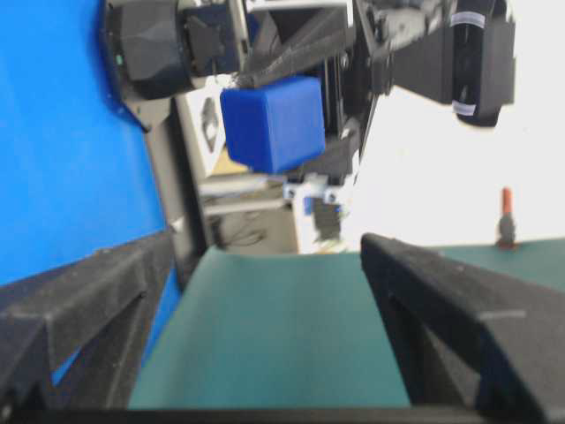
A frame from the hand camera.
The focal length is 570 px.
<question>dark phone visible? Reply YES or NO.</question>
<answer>NO</answer>
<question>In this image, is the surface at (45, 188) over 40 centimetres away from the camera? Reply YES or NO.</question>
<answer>YES</answer>
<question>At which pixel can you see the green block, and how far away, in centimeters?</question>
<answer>green block not found</answer>
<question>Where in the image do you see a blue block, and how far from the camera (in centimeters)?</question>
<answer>(272, 122), 27.3 centimetres</answer>
